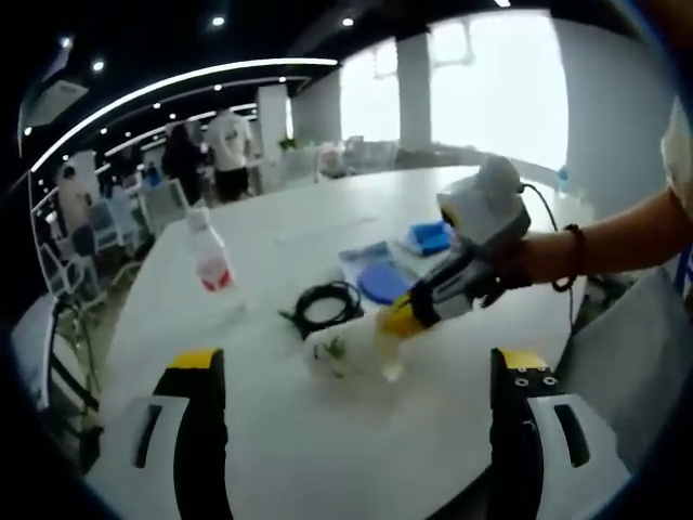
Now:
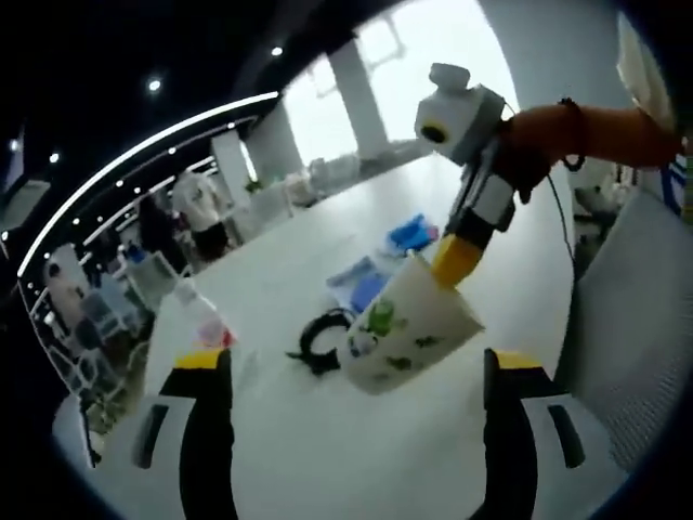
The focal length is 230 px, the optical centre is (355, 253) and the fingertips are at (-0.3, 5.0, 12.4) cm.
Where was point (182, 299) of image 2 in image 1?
[192, 227]
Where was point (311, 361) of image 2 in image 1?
[302, 327]
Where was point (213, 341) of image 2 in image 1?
[211, 277]
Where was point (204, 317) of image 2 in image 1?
[208, 252]
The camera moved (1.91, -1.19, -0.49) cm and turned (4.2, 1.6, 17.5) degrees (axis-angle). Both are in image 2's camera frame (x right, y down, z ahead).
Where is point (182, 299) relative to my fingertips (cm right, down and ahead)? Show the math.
In image 1: (192, 227)
Lens distortion: too large to triangulate
Depth ≈ 24.5 cm
Right of the camera ≈ -23.7 cm
Down from the camera ≈ 6.2 cm
From the fingertips = (right, down, depth) - fingertips = (-23.7, 6.2, 24.5) - (-0.3, 5.0, 12.4) = (-23.4, 1.2, 12.1) cm
Would closing now pinch that exact spot? no
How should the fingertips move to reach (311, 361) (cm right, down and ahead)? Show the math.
In image 1: (302, 327)
Lens distortion: too large to triangulate
Depth ≈ 28.7 cm
Right of the camera ≈ -6.0 cm
Down from the camera ≈ 14.7 cm
From the fingertips = (right, down, depth) - fingertips = (-6.0, 14.7, 28.7) - (-0.3, 5.0, 12.4) = (-5.7, 9.7, 16.3) cm
Would closing now pinch that exact spot? no
